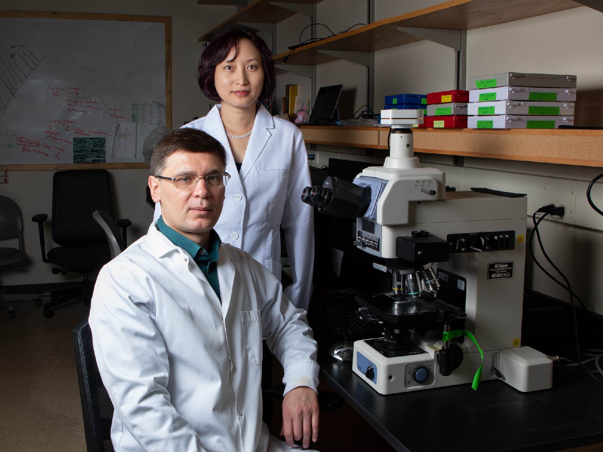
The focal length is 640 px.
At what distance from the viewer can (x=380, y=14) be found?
2.82 meters

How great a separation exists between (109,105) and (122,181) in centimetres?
59

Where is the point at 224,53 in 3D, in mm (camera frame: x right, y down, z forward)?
(-223, -504, 1868)

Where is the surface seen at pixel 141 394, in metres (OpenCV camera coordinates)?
(-0.29, 0.31, 1.18)

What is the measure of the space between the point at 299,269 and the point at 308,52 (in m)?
1.42

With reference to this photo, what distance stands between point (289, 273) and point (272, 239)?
62 centimetres

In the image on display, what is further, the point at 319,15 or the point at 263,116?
the point at 319,15

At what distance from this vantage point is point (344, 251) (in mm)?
2344

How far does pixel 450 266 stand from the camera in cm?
155

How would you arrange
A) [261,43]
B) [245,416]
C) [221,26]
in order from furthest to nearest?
[221,26], [261,43], [245,416]

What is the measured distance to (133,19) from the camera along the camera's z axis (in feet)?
16.1

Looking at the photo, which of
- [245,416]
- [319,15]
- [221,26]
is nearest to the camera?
[245,416]

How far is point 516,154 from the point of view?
1.55 m

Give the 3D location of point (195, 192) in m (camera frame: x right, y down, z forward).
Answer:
(-0.22, -0.07, 1.34)

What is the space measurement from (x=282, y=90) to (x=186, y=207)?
126 inches

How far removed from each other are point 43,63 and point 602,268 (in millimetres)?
4324

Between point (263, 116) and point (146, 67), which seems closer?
point (263, 116)

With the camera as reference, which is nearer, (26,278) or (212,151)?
(212,151)

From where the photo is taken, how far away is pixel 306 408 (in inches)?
56.1

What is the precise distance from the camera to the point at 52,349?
3826 mm

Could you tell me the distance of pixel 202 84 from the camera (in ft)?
6.57

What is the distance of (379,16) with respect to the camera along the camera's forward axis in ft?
9.33

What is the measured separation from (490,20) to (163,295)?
1356 millimetres
